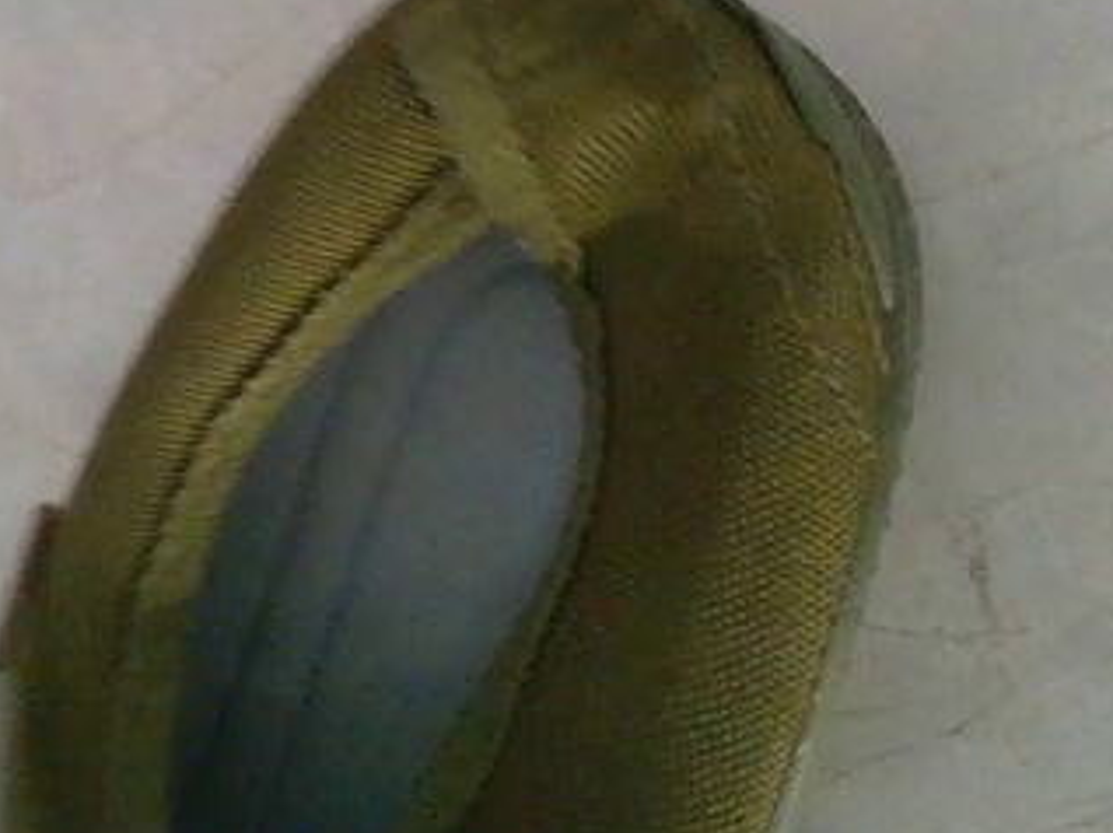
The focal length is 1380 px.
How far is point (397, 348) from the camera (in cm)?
17.9
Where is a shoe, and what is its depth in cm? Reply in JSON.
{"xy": [439, 596], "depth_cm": 17.7}
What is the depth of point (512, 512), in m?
0.173
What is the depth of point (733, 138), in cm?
11.5
